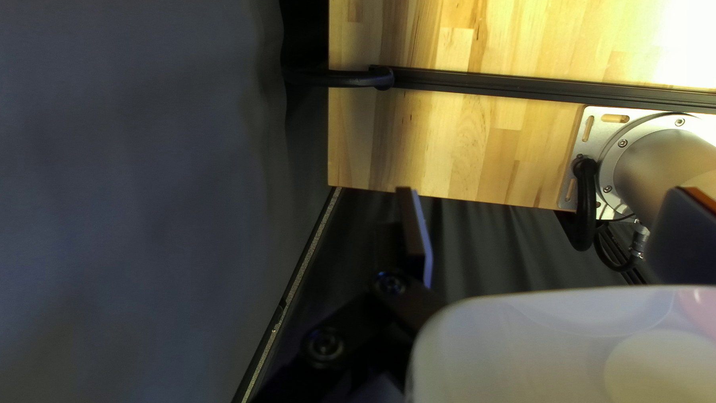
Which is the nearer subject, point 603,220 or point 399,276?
point 399,276

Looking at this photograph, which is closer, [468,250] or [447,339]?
[447,339]

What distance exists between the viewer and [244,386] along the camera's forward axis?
23.21 inches

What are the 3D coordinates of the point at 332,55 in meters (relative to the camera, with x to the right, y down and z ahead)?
(-0.028, -0.164, 0.477)

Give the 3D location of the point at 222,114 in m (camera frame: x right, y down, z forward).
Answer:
(-0.147, -0.094, 0.461)

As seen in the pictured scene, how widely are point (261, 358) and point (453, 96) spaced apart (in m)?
0.451

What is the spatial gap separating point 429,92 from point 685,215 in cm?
36.9

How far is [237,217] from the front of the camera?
1.705 feet

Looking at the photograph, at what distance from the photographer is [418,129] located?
50.1 cm

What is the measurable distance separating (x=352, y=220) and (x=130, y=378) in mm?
475

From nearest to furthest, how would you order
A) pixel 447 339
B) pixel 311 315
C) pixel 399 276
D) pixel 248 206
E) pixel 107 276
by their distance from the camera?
pixel 447 339, pixel 399 276, pixel 107 276, pixel 248 206, pixel 311 315

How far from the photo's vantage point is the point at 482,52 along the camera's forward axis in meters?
0.452

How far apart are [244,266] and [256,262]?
36mm

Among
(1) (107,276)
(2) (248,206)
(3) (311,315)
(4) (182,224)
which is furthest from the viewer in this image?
(3) (311,315)

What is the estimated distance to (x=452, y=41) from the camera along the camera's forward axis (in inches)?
17.77

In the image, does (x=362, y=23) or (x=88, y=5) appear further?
(x=362, y=23)

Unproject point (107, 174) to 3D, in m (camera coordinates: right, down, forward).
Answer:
(-0.186, -0.020, 0.316)

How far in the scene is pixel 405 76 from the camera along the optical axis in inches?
18.33

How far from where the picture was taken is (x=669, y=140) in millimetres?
409

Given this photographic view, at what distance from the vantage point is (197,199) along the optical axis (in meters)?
0.431

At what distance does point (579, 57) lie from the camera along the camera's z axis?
44.0cm

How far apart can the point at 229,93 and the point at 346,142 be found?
0.478 ft

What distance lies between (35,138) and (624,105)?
512 millimetres
